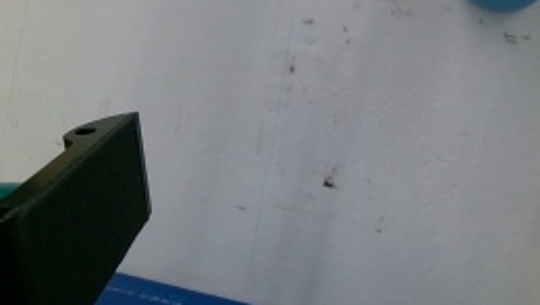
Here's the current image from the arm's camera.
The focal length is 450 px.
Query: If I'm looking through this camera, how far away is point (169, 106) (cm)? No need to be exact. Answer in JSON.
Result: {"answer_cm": 30}
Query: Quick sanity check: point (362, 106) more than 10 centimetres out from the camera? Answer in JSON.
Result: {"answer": true}
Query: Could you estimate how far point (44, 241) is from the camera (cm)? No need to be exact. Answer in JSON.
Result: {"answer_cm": 7}
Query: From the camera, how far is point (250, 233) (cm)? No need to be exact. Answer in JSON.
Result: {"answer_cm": 29}
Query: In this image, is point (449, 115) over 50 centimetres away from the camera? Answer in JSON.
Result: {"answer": false}
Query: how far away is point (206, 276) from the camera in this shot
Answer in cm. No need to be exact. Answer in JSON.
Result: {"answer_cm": 30}
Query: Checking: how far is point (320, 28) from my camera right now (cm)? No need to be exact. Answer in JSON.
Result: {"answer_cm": 28}
